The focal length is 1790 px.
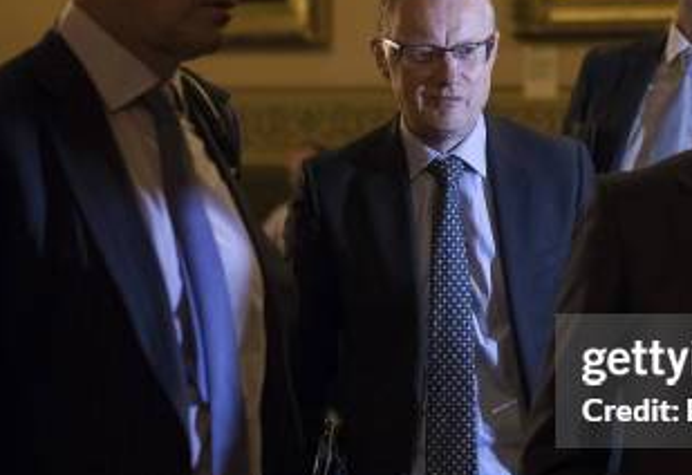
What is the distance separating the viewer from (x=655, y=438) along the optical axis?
7.40ft

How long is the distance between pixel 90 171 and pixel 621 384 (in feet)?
2.69

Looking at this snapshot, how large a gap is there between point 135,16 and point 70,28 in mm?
73

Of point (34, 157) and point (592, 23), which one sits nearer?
point (34, 157)

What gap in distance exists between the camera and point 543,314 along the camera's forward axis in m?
3.18

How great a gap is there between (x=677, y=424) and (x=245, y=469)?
1.92ft

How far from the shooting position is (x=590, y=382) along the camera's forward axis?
232 cm

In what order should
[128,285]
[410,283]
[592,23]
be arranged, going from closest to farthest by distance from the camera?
[128,285], [410,283], [592,23]

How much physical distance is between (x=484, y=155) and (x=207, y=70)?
659 centimetres

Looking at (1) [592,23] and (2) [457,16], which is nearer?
(2) [457,16]

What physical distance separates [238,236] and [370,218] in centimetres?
110

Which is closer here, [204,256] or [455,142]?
[204,256]

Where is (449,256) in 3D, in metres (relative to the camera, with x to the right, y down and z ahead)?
(0.18, 0.03, 3.15)

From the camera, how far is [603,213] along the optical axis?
2.33 meters

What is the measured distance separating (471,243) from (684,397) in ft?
3.22

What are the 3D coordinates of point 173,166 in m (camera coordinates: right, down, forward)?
(-0.19, -0.08, 1.97)

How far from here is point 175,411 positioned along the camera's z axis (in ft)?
5.93

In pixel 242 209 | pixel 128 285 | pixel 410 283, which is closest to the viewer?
pixel 128 285

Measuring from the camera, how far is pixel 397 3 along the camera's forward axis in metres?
3.31

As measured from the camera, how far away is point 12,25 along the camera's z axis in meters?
10.5

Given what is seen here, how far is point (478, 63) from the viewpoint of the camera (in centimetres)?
327

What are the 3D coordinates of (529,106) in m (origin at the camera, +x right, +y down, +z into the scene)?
(0.92, -0.65, 8.87)

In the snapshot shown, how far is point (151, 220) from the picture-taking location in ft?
6.33
